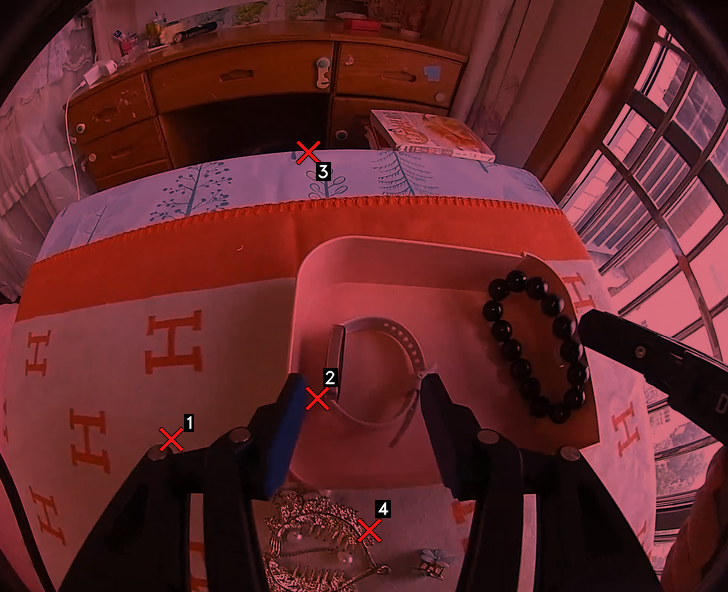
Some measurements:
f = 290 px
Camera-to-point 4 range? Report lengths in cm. 11.9 cm
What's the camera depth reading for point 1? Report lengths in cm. 12.7 cm
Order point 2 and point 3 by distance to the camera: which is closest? point 2
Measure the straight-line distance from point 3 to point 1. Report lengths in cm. 28.5 cm
